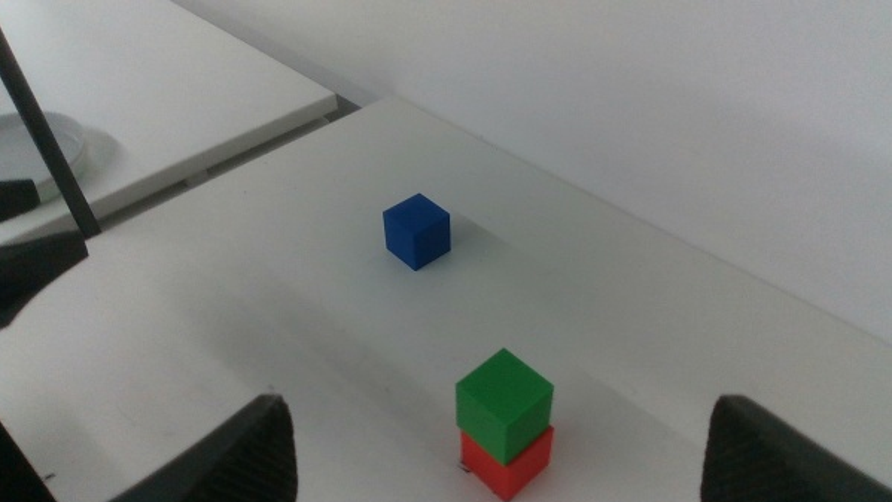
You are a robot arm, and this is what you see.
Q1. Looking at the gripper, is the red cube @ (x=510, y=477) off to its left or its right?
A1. Going by the photo, right.

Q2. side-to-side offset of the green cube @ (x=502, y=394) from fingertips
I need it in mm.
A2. Something like 20 mm to the right.

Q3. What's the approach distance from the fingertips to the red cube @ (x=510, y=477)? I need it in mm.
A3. It's 305 mm.

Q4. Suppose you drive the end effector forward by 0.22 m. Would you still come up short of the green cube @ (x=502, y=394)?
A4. yes

